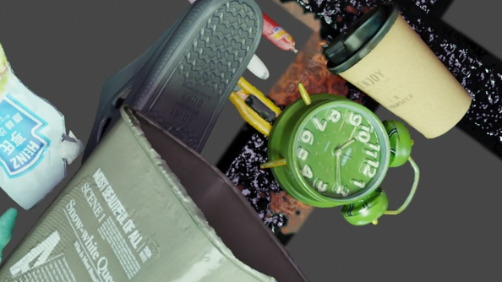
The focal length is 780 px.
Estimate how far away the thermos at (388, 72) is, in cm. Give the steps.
Edge pixels: (351, 26), (444, 134)
True size across the line of sight ~ 14.2 cm
Apparent size = sqrt((444 - 351)**2 + (134 - 26)**2) = 143 px
Depth = focal length * true size / apparent size = 780 * 14.2 / 143 = 77.5 cm
